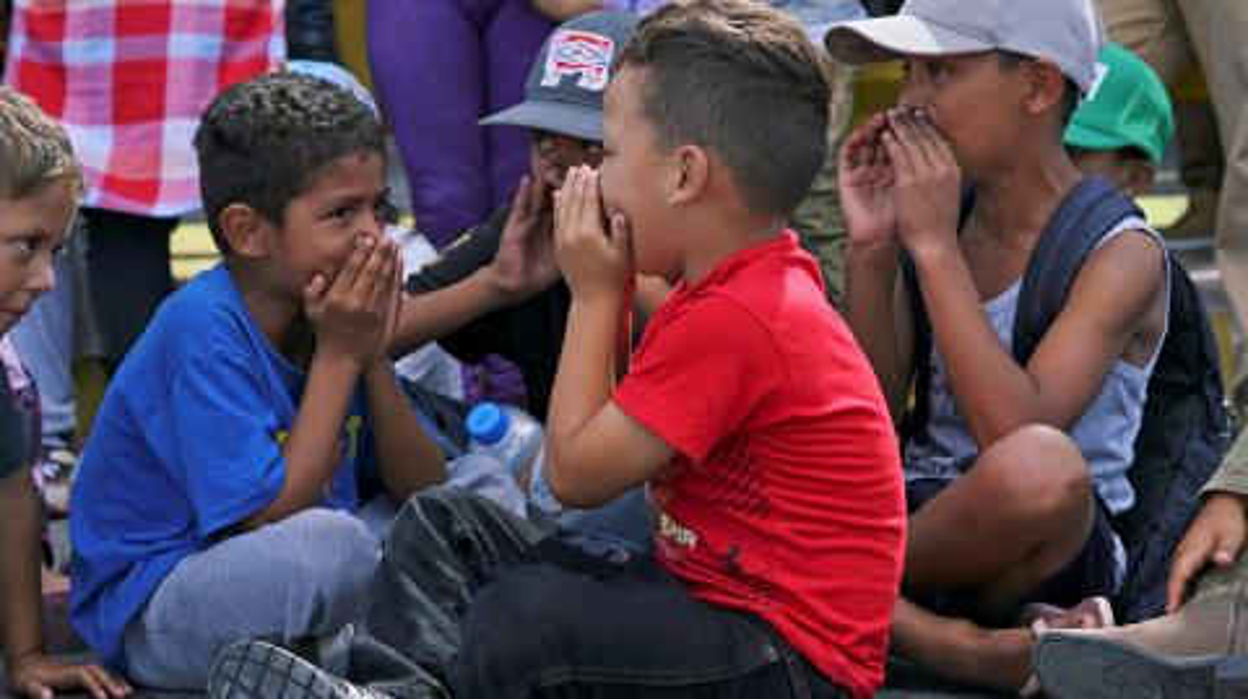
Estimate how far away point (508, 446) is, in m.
8.977
